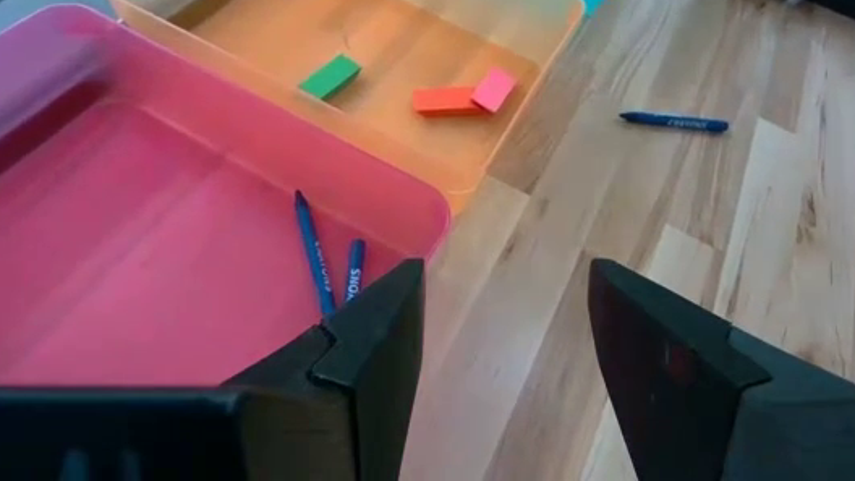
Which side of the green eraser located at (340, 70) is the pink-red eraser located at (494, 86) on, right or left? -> Right.
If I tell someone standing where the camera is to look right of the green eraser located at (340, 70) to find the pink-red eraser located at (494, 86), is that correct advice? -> Yes.
